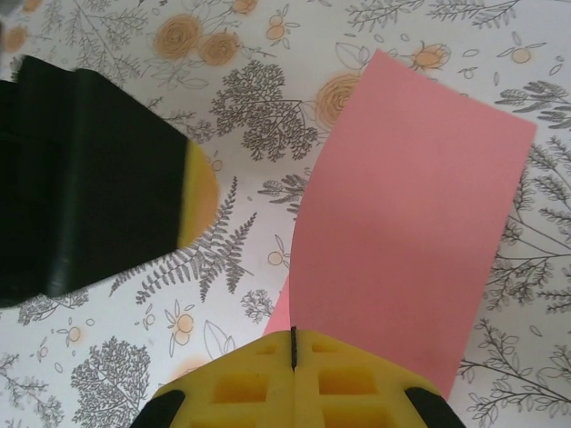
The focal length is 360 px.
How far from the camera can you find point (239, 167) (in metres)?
0.23

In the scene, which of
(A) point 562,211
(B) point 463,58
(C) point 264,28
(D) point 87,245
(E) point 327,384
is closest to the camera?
(E) point 327,384

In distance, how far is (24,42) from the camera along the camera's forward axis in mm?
320

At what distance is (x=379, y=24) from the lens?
0.734 feet

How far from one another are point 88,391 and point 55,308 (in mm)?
61

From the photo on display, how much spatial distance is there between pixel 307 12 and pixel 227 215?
5.92 inches

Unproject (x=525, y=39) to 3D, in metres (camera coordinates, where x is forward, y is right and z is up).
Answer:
(0.196, 0.135, 0.098)

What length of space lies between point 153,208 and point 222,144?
13.7 cm

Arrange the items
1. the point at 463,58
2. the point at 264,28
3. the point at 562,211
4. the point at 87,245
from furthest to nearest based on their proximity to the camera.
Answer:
the point at 264,28 > the point at 463,58 > the point at 562,211 > the point at 87,245

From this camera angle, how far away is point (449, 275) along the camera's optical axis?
0.583 ft

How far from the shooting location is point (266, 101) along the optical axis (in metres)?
0.23

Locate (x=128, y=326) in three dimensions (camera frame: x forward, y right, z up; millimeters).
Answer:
(222, -98, -71)

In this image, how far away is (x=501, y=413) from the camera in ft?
0.52

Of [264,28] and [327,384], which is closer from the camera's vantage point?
[327,384]

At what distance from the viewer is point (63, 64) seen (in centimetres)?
29.8

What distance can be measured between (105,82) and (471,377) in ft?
0.62

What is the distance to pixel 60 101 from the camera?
0.09m

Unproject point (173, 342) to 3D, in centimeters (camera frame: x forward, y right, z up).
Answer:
(21.2, -6.7, -7.6)

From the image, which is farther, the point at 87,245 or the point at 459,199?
the point at 459,199

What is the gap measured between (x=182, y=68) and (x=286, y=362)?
245 millimetres

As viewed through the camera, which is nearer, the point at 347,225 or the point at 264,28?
the point at 347,225

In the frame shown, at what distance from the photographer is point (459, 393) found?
0.543ft

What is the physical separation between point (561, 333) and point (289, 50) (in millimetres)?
221
